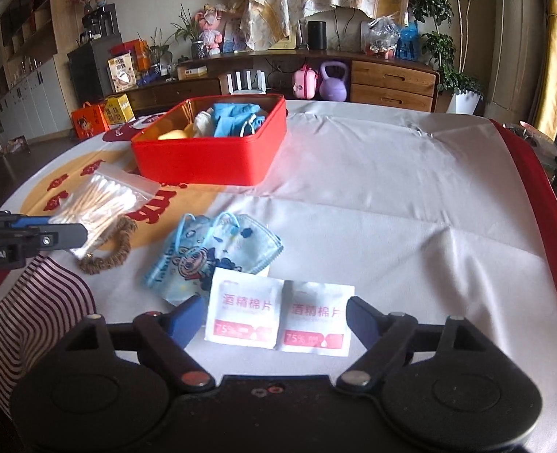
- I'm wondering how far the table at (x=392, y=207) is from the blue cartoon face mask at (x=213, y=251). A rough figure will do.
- 19 centimetres
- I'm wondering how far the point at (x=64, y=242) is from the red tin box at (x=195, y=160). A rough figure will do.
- 19 centimetres
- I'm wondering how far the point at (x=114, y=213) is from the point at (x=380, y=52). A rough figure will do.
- 164 centimetres
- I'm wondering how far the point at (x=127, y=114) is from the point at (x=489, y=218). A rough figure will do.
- 229 centimetres
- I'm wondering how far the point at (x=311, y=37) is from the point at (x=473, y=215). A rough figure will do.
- 168 centimetres
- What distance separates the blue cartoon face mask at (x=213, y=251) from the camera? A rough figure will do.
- 20 centimetres
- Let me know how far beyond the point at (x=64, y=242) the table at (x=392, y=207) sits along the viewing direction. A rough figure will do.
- 14 centimetres
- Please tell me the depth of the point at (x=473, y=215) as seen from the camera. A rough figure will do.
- 25 centimetres
